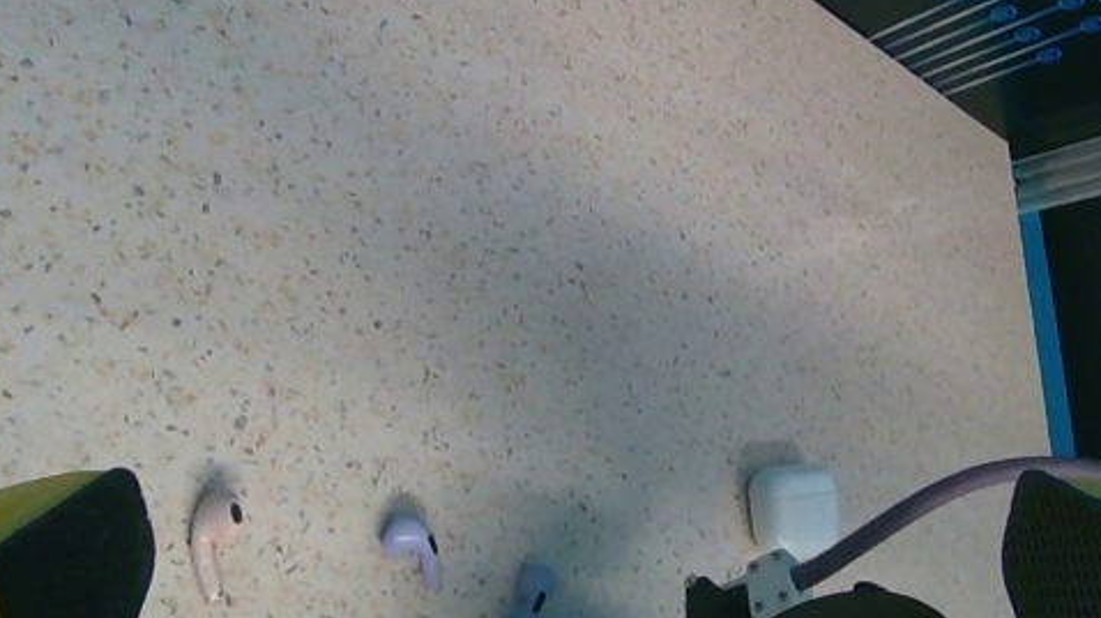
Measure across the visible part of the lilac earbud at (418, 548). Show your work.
True size ≈ 2.5 cm
Endpoints: (388, 523), (441, 567)
Size in pixels = √((441 - 388)² + (567 - 523)²) = 69 px
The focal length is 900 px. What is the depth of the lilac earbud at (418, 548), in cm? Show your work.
Distance = focal length · true size / size in pixels = 900 · 2.5 / 69 = 32.6 cm
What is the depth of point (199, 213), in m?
0.307
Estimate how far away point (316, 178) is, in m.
0.339
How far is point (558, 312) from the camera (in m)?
0.401
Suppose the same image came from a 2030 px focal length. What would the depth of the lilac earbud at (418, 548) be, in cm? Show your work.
Distance = focal length · true size / size in pixels = 2030 · 2.5 / 69 = 73.6 cm
